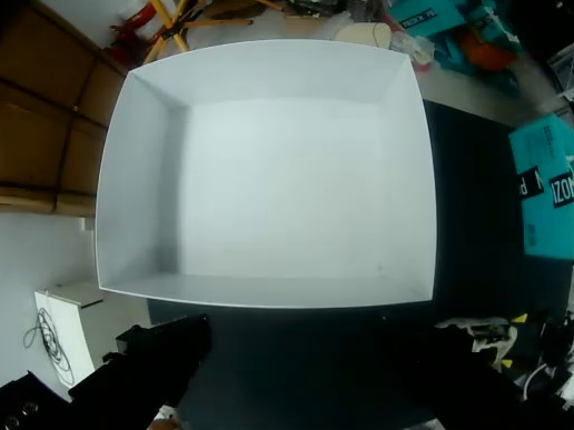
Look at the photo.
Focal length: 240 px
### distance from camera to pixel <358, 357>? [centimeters]
32.4 cm

### Estimate the distance from the camera to pixel <355, 248>. [centimeters]
34.0 cm

### What's the distance from my viewpoint to pixel <389, 139>? [centimeters]
31.1 cm

### Need depth of pixel <480, 210> from the camera. [centimeters]
33.8 cm

### How long would a straight line from pixel <355, 248> to pixel <480, 210> be? [centimeters]
27.2 cm

